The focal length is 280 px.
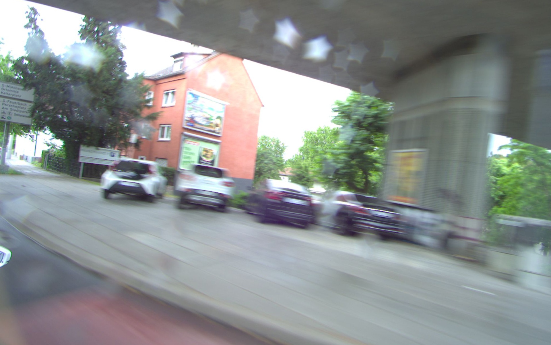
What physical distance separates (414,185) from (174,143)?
18723 mm

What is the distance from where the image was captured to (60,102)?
16472mm

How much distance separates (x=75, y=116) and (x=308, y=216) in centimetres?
1655

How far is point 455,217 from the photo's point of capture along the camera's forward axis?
8.44m

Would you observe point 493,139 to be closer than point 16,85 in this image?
Yes

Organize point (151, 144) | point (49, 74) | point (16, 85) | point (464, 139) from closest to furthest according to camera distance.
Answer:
1. point (464, 139)
2. point (49, 74)
3. point (16, 85)
4. point (151, 144)

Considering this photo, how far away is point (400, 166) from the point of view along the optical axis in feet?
34.1

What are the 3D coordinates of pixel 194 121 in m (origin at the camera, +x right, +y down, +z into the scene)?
(-6.68, -4.61, 23.04)

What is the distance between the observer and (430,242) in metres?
8.82

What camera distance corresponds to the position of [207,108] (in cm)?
2387

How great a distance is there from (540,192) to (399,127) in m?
34.7

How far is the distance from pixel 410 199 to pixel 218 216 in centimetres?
652

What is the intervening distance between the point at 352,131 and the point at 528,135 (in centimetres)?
1135

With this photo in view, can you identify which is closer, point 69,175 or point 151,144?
point 69,175

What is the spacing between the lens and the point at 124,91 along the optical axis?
16.9 meters

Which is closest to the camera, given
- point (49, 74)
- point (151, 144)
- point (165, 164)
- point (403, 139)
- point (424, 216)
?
point (424, 216)

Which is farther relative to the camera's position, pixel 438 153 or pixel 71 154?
pixel 71 154

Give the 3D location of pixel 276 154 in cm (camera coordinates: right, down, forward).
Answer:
(-7, -295, 3424)

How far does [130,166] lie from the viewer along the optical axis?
979 cm

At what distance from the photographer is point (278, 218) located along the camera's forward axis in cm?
905

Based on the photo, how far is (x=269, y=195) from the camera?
8.47 m

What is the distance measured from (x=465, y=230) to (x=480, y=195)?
3.61 ft

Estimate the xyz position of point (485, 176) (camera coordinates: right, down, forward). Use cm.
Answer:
(623, -9, 844)
